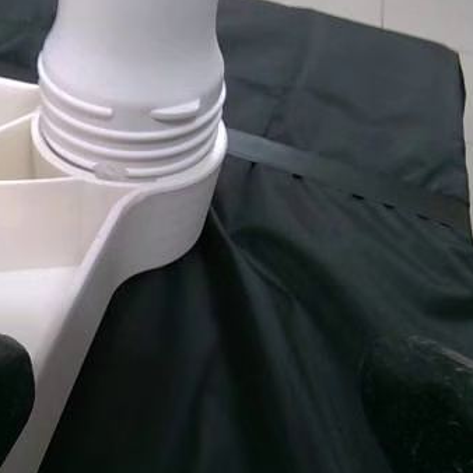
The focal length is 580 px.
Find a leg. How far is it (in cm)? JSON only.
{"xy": [130, 34], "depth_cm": 17.5}
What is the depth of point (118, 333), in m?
0.21
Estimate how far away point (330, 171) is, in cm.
30.4
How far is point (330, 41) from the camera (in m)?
0.42
